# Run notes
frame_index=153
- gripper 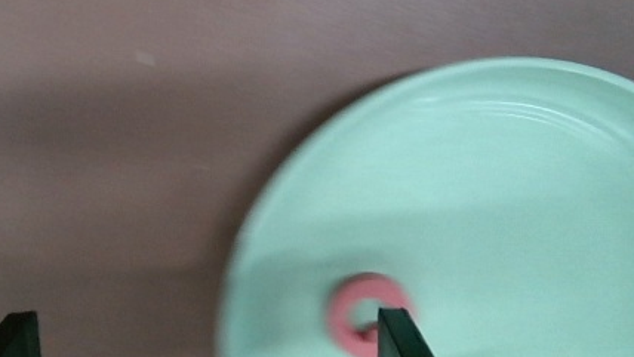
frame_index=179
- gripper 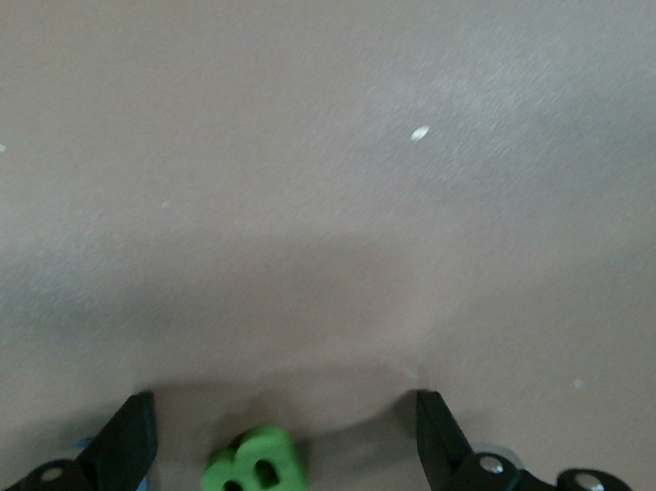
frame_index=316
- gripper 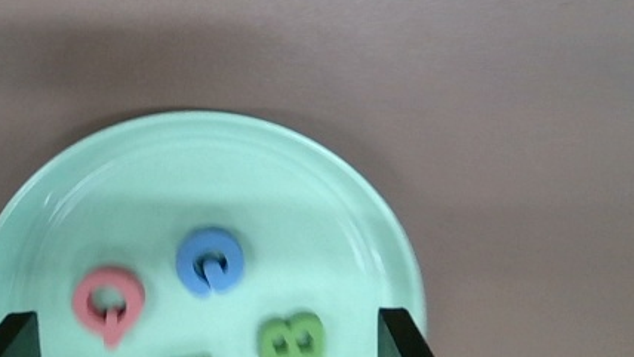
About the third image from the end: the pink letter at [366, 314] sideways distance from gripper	Right by 57 mm.
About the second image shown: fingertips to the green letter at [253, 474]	30 mm.
